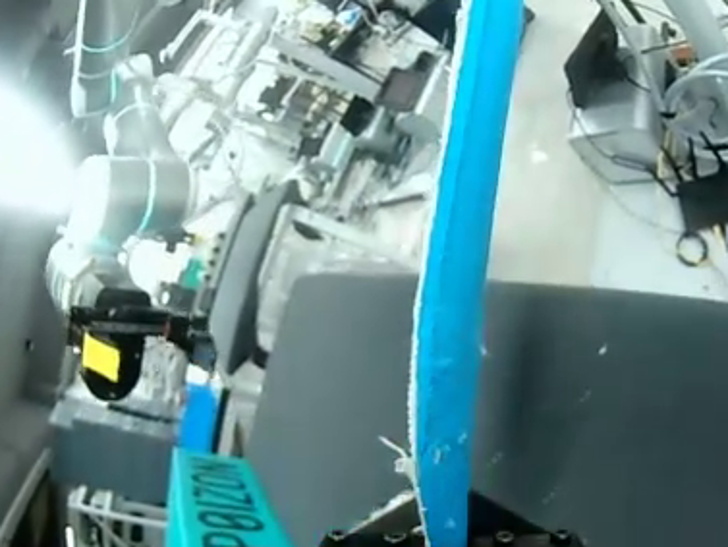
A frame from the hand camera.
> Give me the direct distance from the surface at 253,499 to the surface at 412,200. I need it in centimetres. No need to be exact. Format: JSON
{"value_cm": 174}
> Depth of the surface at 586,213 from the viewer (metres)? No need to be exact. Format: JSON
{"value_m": 1.11}
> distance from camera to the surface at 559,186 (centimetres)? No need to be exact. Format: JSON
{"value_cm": 124}
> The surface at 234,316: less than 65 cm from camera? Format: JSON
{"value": false}
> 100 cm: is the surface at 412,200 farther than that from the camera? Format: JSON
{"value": true}
